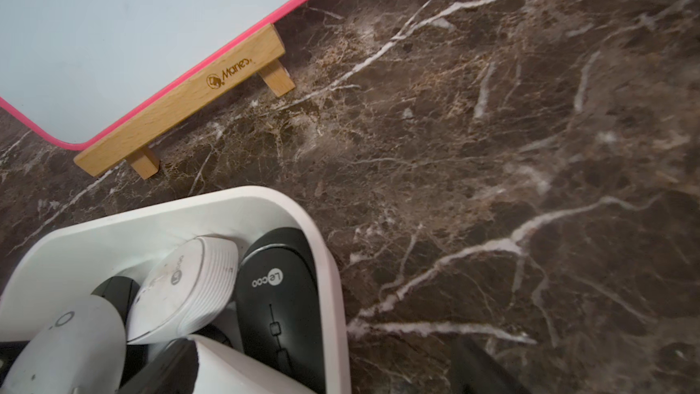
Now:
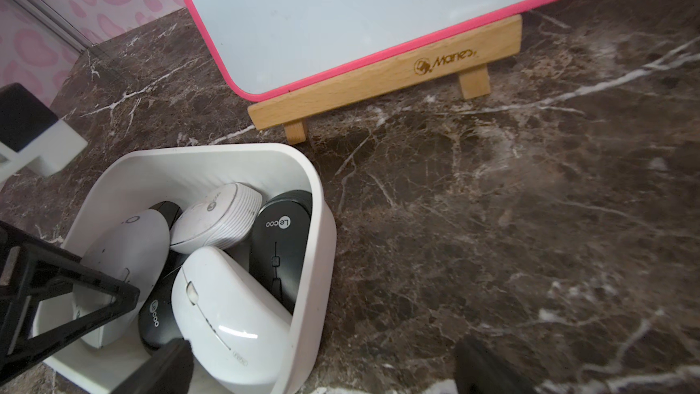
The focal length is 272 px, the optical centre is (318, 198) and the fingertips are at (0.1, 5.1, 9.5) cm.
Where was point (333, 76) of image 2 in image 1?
[143, 108]
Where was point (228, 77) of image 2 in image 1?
[43, 133]
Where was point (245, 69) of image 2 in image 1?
[60, 122]
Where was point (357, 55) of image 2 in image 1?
[161, 84]
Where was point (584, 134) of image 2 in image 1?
[361, 103]
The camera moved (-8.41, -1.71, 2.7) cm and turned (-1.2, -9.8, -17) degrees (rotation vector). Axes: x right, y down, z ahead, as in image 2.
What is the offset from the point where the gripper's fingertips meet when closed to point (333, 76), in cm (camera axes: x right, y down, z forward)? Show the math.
In image 1: (143, 108)
Lens distortion: small
With the camera's turn undone = (143, 108) rotated by (1.2, 9.8, 17) degrees = (232, 72)
Disparity in x = 232 - 333 = -101 px
Pixels from centre = 232 - 318 = -86 px
Depth = (focal length · move right - pixels from centre · move ahead) / disparity = (272 · (-8.41) - (-86) · 2.7) / (-101) = (-2287.52 - (-232.2)) / (-101) = -2055.32 / (-101) = 20.3 cm
Right of the camera ≈ 1.2 cm
Down from the camera ≈ -8.5 cm
From the fingertips = (right, down, depth) - fingertips = (1.2, -8.5, 20.3) - (0.1, 5.1, 9.5) = (1.1, -13.6, 10.8) cm
Is that point where the fingertips would close? no
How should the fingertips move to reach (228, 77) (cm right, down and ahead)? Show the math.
In image 1: (43, 133)
Lens distortion: small
With the camera's turn undone = (43, 133) rotated by (1.2, 9.8, 17) degrees = (148, 74)
Disparity in x = 148 - 228 = -80 px
Pixels from centre = 148 - 318 = -170 px
Depth = (focal length · move right - pixels from centre · move ahead) / disparity = (272 · (-8.41) - (-170) · 2.7) / (-80) = (-2287.52 - (-459)) / (-80) = -1828.52 / (-80) = 22.9 cm
Right of the camera ≈ -7.6 cm
Down from the camera ≈ -9.5 cm
From the fingertips = (right, down, depth) - fingertips = (-7.6, -9.5, 22.9) - (0.1, 5.1, 9.5) = (-7.7, -14.6, 13.4) cm
Is that point where the fingertips would close? no
